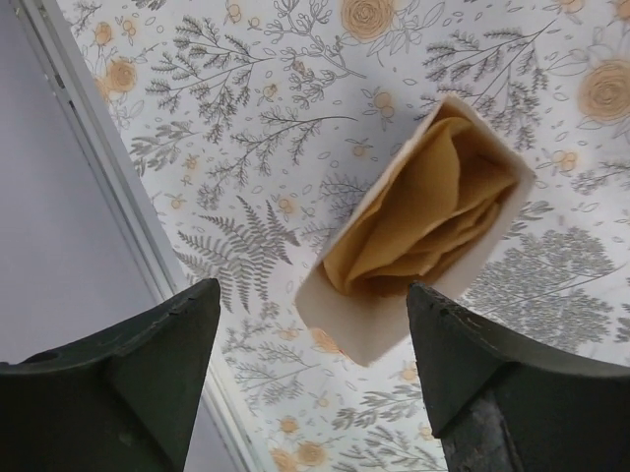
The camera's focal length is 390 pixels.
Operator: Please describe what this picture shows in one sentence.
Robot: The picture shows an open white container holding brown paper-like sheets on a botanical-patterned surface, with two black gripper fingers in the foreground.
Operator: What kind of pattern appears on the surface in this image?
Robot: The surface bears a botanical pattern of ferns, leafy sprigs and round flowers.
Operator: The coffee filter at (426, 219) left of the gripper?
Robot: no
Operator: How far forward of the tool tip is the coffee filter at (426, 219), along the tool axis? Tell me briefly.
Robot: The coffee filter at (426, 219): 2.4 inches.
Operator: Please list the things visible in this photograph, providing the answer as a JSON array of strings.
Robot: ["open white container", "brown paper-like sheets", "patterned covering", "black gripper fingers", "plain grey surface"]
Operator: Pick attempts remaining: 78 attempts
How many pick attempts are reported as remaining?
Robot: There are 78 attempts remaining.
